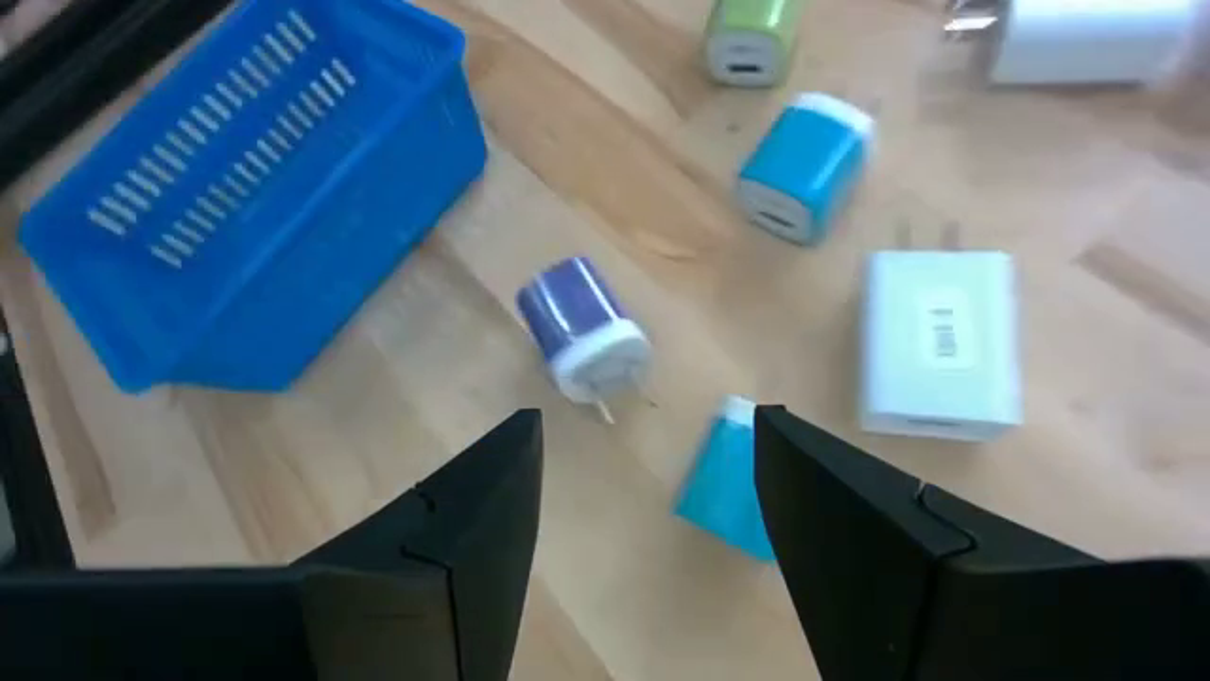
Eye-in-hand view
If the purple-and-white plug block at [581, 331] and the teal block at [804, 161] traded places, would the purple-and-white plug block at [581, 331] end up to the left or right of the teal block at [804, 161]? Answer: right
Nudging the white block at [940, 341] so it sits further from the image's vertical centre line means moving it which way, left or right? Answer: right
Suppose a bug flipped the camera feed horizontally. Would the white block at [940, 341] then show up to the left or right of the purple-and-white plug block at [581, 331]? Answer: left
